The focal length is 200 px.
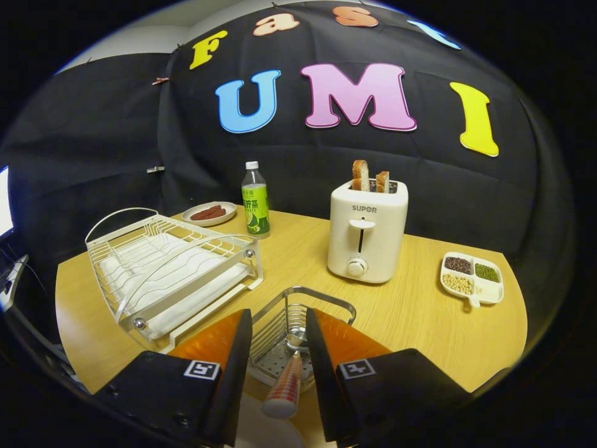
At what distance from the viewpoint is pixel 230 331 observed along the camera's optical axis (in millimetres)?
101

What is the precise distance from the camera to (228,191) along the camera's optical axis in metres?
0.881

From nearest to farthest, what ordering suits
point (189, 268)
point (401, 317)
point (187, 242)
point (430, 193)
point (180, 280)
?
point (401, 317)
point (180, 280)
point (189, 268)
point (187, 242)
point (430, 193)

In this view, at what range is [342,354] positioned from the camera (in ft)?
0.253

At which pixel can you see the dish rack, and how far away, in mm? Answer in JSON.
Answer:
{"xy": [171, 267], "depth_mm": 358}

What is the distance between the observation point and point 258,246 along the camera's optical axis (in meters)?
0.318

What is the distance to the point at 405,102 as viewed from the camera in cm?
43.4

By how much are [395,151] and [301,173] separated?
32.7 centimetres

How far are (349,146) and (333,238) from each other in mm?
404

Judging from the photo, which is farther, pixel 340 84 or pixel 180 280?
pixel 340 84

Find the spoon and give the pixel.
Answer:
(286,379)

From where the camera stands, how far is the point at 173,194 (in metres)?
0.999

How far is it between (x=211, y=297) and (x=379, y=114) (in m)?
0.665

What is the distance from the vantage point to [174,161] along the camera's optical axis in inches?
37.00

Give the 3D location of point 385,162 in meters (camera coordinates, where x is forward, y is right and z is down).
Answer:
(0.545, 0.261, -0.213)

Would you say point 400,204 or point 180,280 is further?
point 180,280

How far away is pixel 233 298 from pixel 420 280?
33.3 centimetres

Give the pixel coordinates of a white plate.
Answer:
(267, 432)

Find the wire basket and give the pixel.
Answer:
[308, 299]

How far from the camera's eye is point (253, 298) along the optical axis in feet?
0.975

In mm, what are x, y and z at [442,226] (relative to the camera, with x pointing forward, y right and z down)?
(531, 460, 2)
